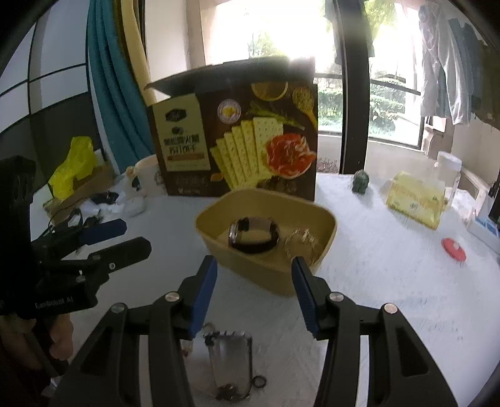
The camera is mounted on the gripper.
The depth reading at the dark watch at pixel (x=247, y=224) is 0.27 metres.
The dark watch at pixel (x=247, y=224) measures 0.07 metres across.
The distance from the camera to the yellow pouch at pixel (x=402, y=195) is 0.27 metres.
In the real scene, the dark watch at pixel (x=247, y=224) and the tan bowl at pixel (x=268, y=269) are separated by 0.11 metres, point to point.
